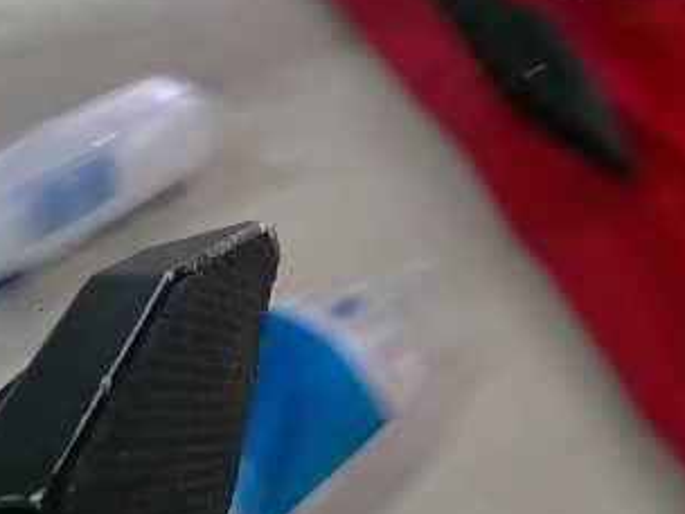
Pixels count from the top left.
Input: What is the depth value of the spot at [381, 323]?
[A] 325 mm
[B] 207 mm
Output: [B] 207 mm
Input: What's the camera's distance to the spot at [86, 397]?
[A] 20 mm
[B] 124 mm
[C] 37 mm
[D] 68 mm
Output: [D] 68 mm
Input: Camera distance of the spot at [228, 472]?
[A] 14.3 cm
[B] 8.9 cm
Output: [B] 8.9 cm
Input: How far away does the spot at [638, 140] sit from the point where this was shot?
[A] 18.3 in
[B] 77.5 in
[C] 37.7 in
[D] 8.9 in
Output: [D] 8.9 in
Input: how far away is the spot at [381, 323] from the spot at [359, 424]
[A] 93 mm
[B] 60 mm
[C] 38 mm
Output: [C] 38 mm
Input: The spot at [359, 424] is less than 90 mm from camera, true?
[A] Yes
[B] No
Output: [B] No
